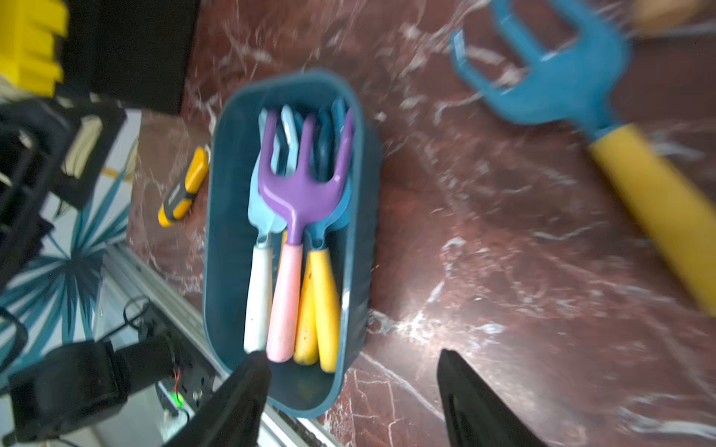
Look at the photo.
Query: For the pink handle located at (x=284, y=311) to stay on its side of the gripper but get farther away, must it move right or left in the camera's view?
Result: left
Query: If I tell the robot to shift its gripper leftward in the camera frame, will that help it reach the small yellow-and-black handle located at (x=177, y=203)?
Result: yes
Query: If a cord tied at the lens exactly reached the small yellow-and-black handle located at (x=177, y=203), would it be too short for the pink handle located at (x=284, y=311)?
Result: no
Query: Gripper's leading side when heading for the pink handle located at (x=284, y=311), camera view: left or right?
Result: left
